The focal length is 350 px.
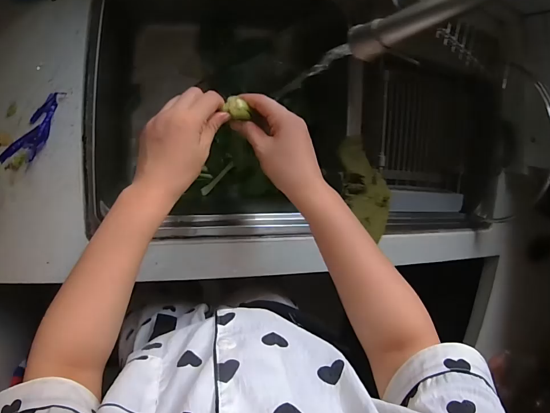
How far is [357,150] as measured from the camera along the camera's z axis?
0.55 meters

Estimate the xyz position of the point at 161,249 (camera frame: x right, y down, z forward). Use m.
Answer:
(-0.161, 0.060, 0.477)

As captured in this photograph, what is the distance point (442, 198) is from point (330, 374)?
48.7cm

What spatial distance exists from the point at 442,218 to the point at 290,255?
31.7 centimetres

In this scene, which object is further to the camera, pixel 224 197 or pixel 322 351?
pixel 224 197

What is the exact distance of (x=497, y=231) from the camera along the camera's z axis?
64.9 centimetres

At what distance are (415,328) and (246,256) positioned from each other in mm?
270

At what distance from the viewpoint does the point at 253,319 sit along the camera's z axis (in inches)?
13.26

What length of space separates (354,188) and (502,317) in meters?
0.56

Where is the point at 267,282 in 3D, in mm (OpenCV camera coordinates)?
(-14, 163, 741)

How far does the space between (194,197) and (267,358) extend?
43.9cm

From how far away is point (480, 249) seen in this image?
65.0 centimetres

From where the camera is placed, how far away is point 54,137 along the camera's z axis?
39.9 cm

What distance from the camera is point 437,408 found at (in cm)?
20.5

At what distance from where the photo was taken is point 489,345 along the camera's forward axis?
0.71 m

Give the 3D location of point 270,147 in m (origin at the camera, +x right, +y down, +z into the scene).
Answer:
(-0.005, -0.061, 0.362)

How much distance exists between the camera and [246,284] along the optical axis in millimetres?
717

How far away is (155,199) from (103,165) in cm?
33.5

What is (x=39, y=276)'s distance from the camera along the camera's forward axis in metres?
0.41
